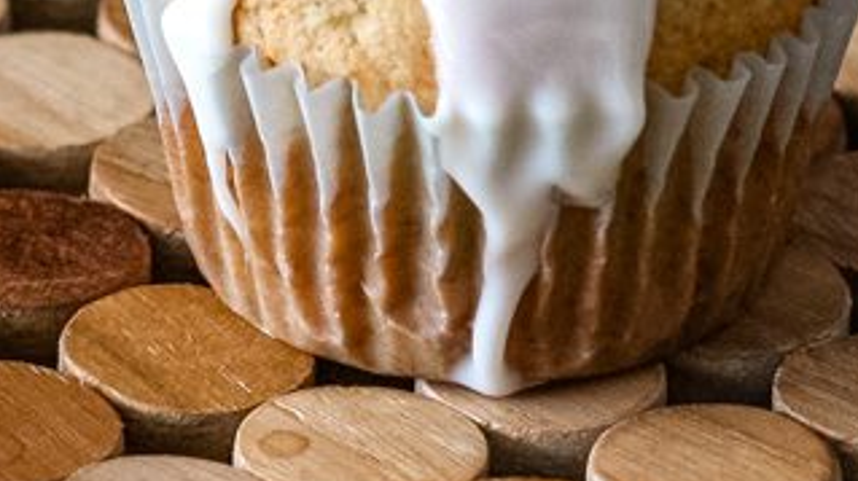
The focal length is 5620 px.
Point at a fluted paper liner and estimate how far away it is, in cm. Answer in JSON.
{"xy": [418, 235], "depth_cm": 50.3}
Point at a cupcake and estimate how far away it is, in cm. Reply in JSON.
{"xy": [490, 14], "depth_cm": 49.1}
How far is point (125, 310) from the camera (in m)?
0.518
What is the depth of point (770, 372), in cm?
51.5
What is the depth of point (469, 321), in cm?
50.7
